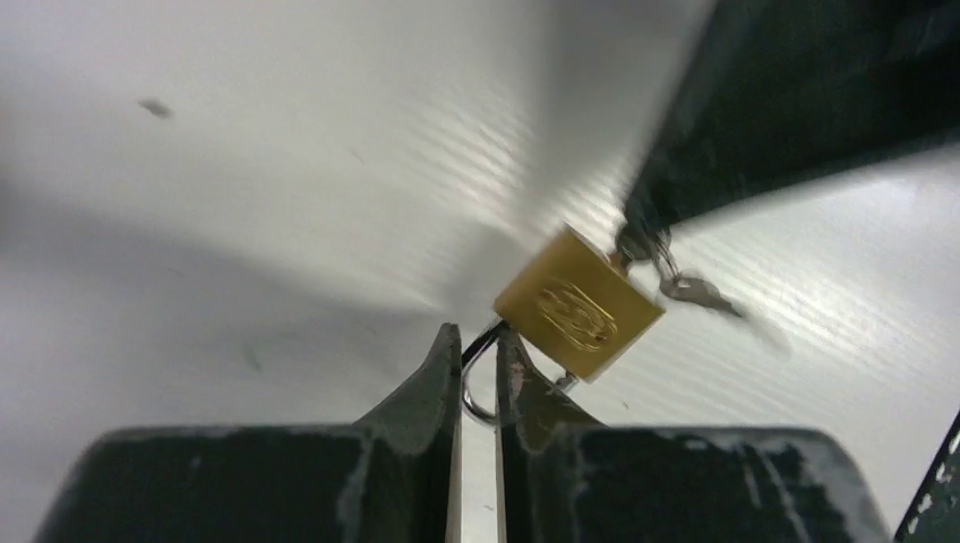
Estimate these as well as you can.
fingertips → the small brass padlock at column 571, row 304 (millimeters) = 33
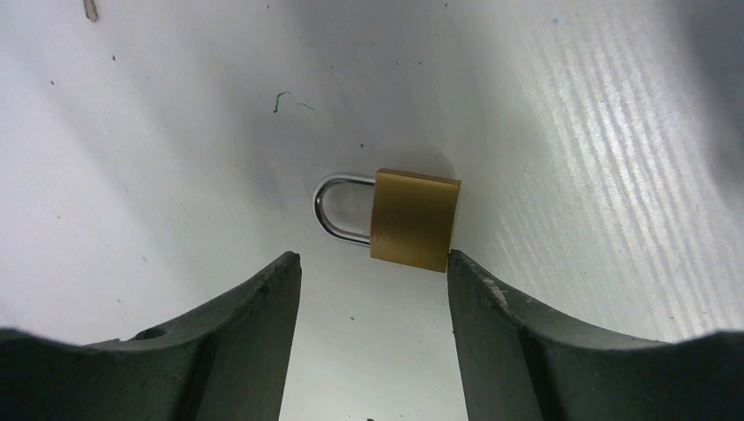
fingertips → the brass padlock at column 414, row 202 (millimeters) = 29
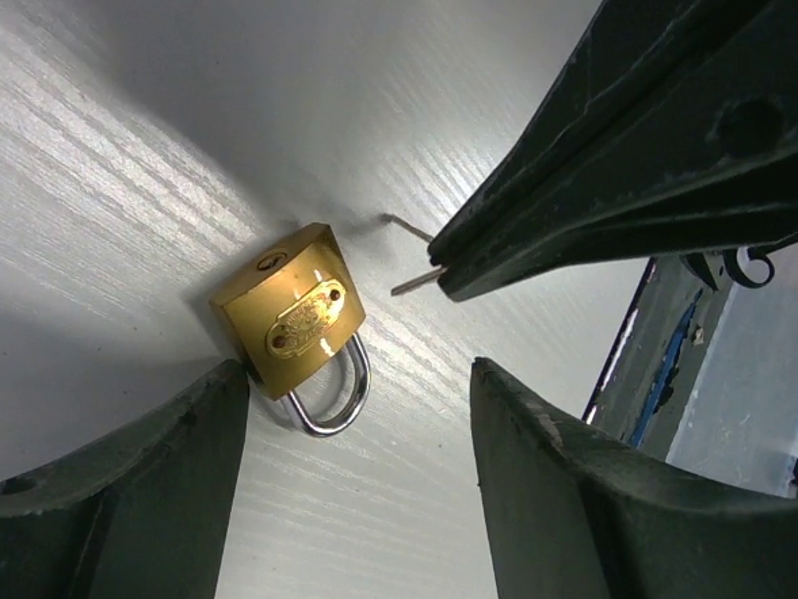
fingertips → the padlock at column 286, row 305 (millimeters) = 24
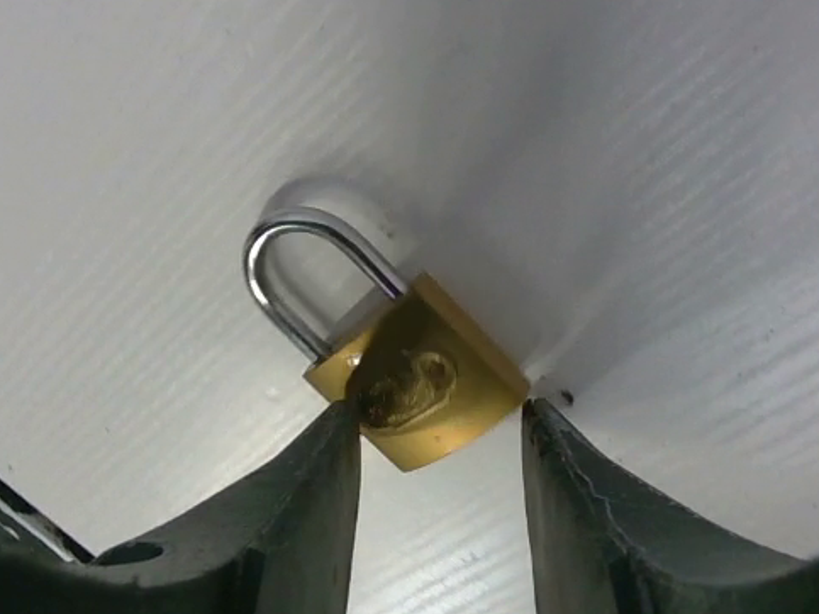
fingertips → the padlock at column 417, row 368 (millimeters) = 11
